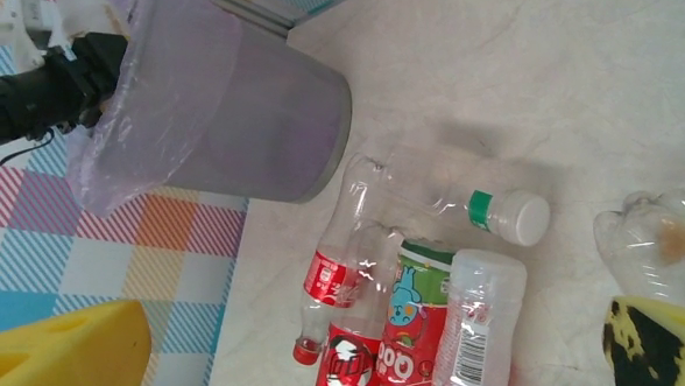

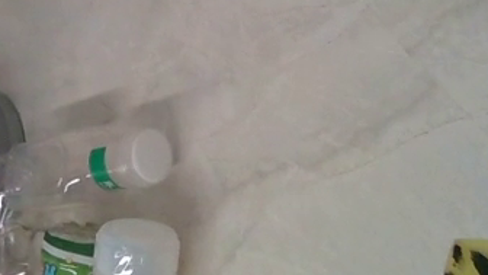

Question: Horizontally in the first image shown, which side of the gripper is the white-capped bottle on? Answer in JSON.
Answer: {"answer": "right"}

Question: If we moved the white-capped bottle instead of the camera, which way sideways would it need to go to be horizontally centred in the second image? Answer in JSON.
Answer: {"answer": "right"}

